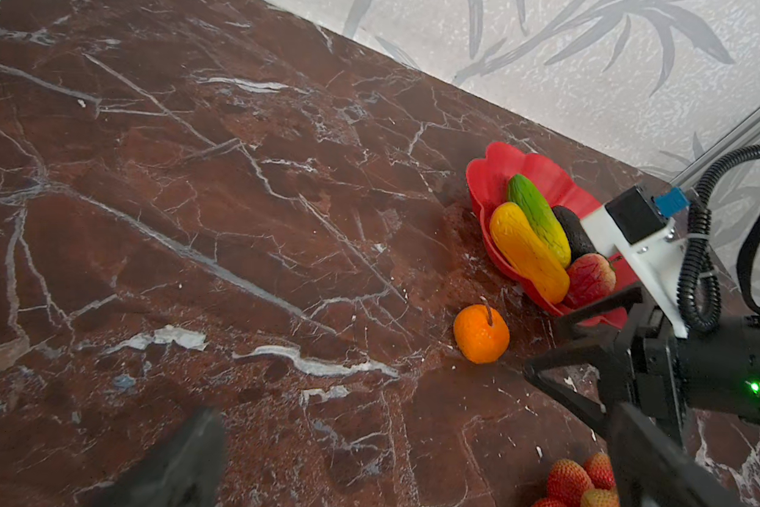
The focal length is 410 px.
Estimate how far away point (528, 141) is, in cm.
71.5
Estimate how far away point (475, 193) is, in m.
0.48
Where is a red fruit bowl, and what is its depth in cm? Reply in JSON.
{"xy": [488, 173], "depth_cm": 52.2}
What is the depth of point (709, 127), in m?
0.87
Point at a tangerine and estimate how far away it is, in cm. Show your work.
Pixel: (480, 328)
Edges: (459, 347), (503, 320)
Span in the image = √((503 − 459)² + (347 − 320)²) = 52 px
True span ≈ 4.5 cm
Distance = focal length × true span ÷ span in the image = 410 × 4.5 ÷ 52 = 35.5 cm
